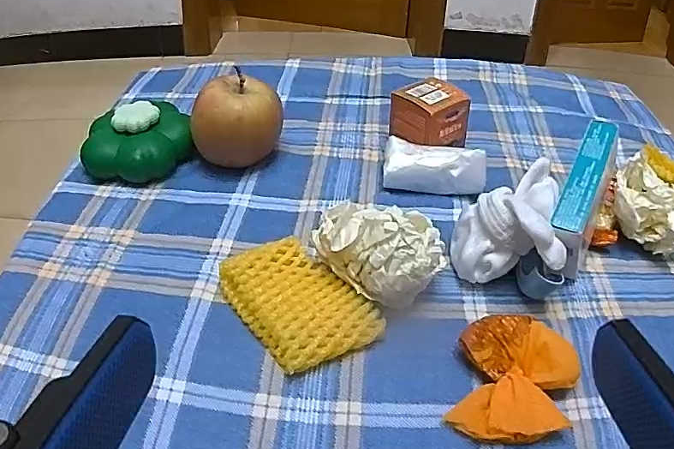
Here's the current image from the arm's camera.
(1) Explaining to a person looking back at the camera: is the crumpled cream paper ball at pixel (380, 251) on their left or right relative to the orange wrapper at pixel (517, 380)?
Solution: Right
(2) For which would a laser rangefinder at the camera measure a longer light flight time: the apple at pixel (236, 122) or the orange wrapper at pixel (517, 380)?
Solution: The apple
